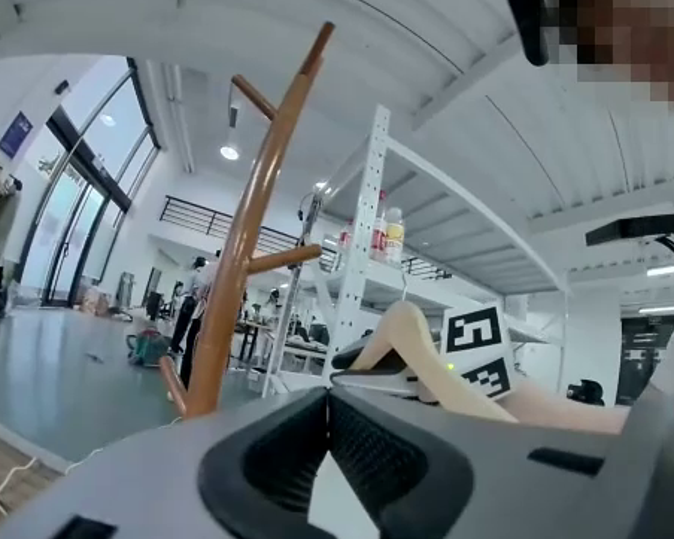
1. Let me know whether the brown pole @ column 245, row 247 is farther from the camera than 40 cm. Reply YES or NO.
NO
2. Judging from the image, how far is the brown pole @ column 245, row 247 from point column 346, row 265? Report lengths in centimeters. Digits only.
31.8
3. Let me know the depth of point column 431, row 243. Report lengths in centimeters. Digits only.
132.2
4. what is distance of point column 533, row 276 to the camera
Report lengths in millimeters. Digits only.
1421
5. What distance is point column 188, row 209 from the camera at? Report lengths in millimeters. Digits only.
5450
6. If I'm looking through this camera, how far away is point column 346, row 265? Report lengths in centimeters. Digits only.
51.7
